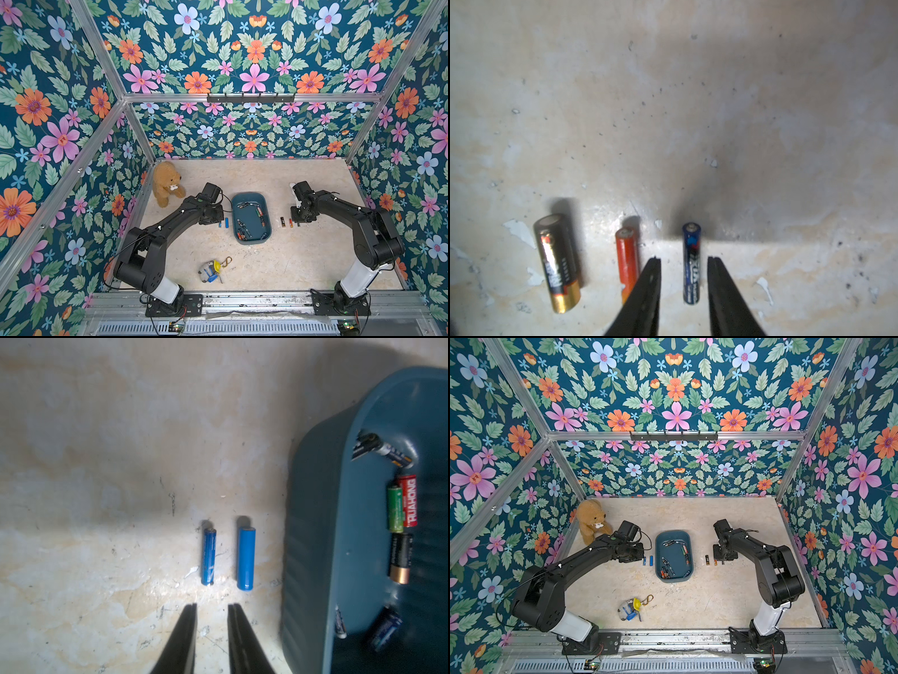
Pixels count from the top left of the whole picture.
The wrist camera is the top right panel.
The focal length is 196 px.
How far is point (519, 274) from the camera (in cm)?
11.5
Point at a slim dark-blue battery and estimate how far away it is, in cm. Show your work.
Position in the image: (690, 264)
Endpoints: (691, 222), (691, 304)
Size in the image = 304 - 222 = 82 px
Real size ≈ 4.3 cm
Distance = focal length × real size / size in the image = 196 × 4.3 / 82 = 10.3 cm
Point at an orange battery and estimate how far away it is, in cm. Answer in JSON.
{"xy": [626, 252], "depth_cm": 10.0}
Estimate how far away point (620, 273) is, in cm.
10.4
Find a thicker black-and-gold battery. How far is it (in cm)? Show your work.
Position in the image: (558, 264)
Endpoints: (548, 215), (571, 308)
Size in the image = √((571 - 548)² + (308 - 215)²) = 96 px
Real size ≈ 4.9 cm
Distance = focal length × real size / size in the image = 196 × 4.9 / 96 = 10.0 cm
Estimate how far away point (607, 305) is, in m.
0.12
